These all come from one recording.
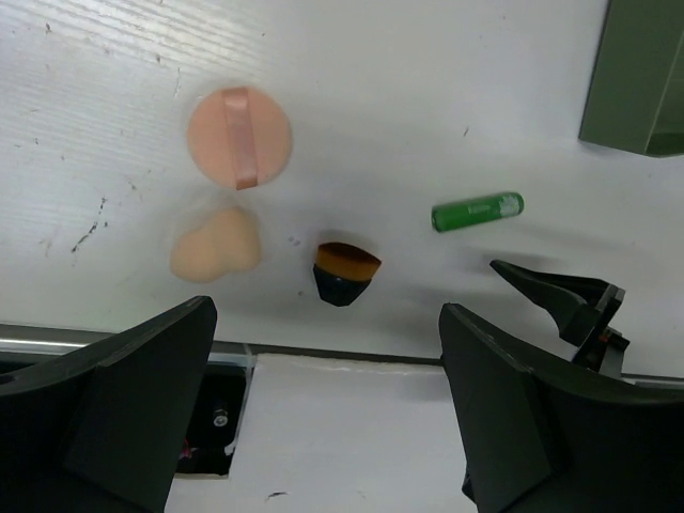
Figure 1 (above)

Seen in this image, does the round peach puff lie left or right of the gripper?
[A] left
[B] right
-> [A]
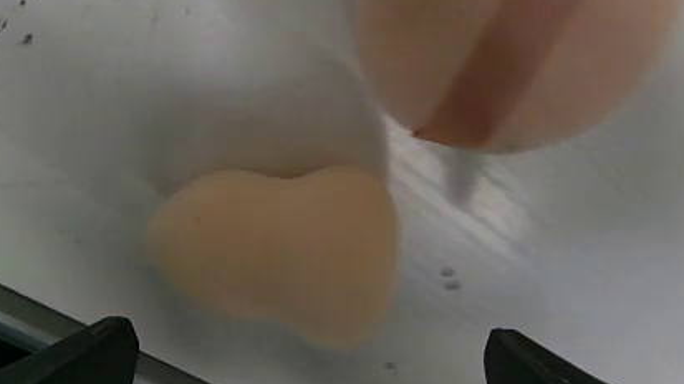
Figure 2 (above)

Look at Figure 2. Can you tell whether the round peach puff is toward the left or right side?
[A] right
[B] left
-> [A]
